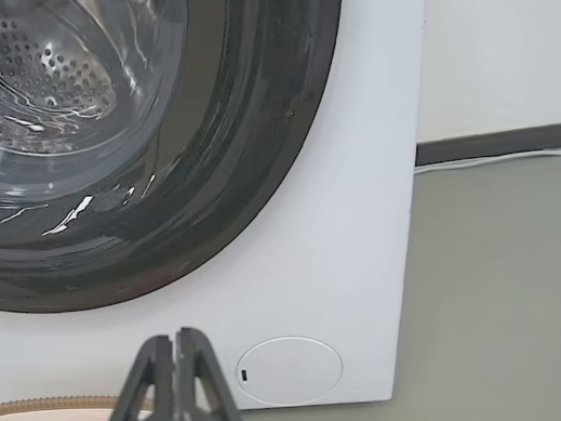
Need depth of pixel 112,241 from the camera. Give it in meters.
~0.426m.
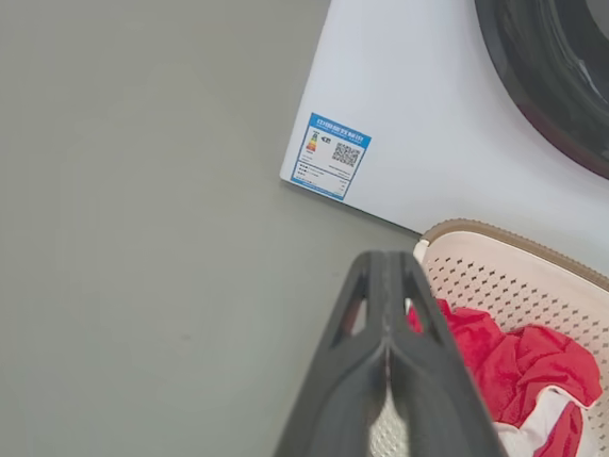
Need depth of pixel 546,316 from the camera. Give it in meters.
~0.546m.
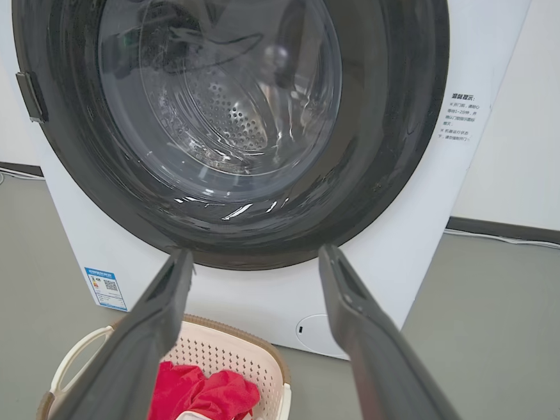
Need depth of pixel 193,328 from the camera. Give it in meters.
~0.492m.
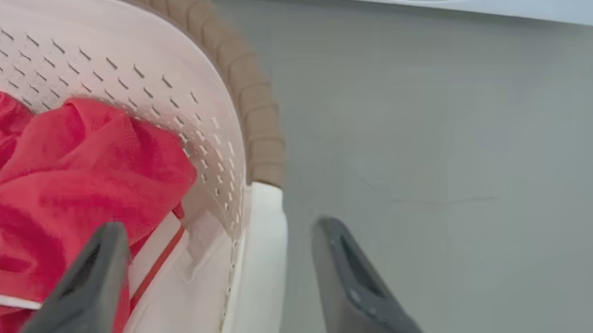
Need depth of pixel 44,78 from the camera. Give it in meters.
~0.190m.
